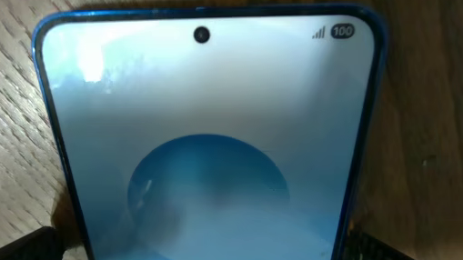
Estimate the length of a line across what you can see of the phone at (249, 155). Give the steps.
Real size ≈ 7.7 cm
Edges: (62, 159), (362, 153)
Apparent size = √((362 − 62)² + (159 − 153)²) = 300 px
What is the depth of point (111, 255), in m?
0.091
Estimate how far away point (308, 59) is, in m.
0.064
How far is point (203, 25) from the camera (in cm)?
6.2
